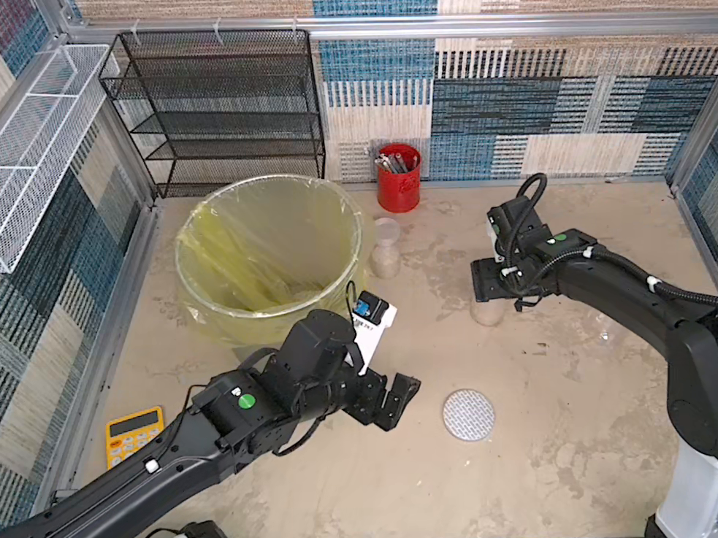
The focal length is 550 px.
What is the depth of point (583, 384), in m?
0.939
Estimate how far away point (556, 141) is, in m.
1.197
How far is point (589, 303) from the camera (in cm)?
65.0
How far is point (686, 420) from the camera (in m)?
0.532
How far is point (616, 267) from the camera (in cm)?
62.9
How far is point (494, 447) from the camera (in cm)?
87.8
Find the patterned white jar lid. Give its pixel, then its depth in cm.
(468, 414), 89.3 cm
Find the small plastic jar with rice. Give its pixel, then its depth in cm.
(384, 260), 104.2 cm
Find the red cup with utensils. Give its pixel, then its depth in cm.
(398, 165), 105.8 cm
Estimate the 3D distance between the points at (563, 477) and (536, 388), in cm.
14.3
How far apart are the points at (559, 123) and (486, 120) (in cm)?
15.8
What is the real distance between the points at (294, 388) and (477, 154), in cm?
79.7
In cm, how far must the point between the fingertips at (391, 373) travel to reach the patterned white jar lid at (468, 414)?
20.9
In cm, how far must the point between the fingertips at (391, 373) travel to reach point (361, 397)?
10.4
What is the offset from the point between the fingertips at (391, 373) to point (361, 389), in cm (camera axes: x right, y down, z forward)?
-3.5, -0.5, -9.9
